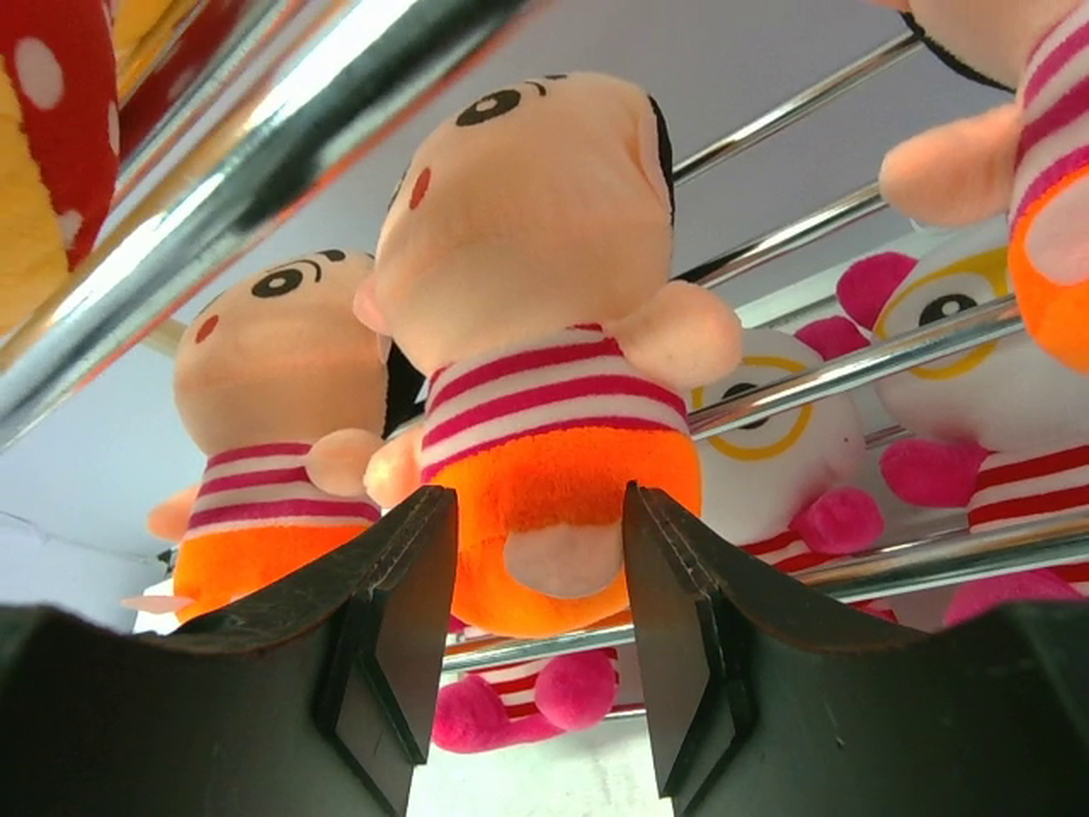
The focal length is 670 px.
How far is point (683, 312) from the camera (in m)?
0.171
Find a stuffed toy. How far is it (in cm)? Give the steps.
Pixel: (519, 285)
Edge pixels: (534, 81), (566, 630)
Size in pixels = sqrt((566 - 534)**2 + (630 - 81)**2) = 550 px
Real size ~ 15.2 cm
Depth = focal length * real size / size in pixels = 670 * 15.2 / 550 = 18.5 cm
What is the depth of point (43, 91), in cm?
8.7
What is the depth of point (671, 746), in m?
0.098
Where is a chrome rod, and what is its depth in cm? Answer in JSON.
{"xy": [319, 106], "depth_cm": 5.3}
